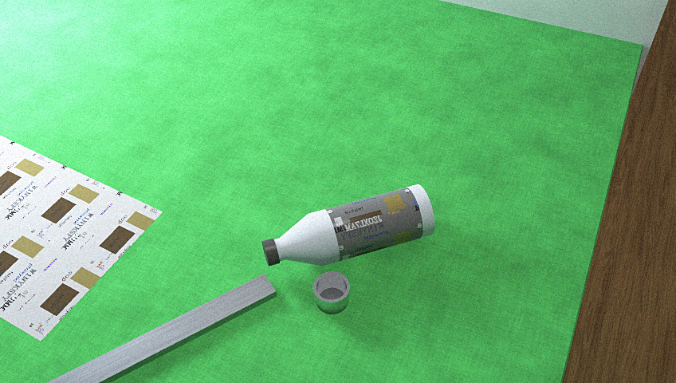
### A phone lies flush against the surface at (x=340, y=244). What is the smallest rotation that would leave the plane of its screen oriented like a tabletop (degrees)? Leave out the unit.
61

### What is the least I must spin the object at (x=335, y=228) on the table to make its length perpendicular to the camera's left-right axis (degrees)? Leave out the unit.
73

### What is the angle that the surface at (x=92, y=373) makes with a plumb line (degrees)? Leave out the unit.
90

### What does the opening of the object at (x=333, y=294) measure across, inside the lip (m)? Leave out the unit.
0.034

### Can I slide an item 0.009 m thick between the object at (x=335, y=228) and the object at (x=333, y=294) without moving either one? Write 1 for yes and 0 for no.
1

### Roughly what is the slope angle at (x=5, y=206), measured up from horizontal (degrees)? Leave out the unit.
0

